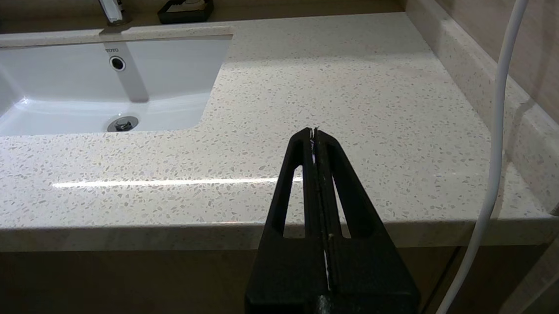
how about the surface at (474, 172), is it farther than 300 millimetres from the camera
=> No.
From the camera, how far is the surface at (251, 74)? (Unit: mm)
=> Depth: 416 millimetres.
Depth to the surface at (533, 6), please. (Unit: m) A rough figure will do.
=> It's roughly 0.24 metres from the lens.
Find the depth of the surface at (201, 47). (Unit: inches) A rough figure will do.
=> It's about 22 inches away.
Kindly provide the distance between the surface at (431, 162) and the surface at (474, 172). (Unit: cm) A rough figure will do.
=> 3 centimetres
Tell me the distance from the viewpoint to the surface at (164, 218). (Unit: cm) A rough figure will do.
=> Roughly 25 centimetres from the viewpoint.
